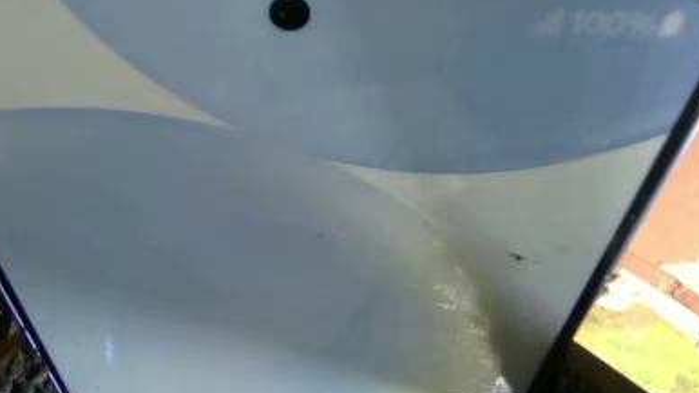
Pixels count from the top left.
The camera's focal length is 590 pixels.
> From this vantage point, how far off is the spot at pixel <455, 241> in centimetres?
approximately 7.0 centimeters
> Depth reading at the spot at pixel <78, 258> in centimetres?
approximately 7.0 centimeters
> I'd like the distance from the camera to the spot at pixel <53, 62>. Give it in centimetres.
approximately 5.3 centimeters
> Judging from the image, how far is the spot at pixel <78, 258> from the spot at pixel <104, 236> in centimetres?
approximately 0.5 centimeters
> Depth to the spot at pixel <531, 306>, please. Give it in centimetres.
approximately 7.8 centimeters
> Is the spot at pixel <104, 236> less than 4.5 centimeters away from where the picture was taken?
no
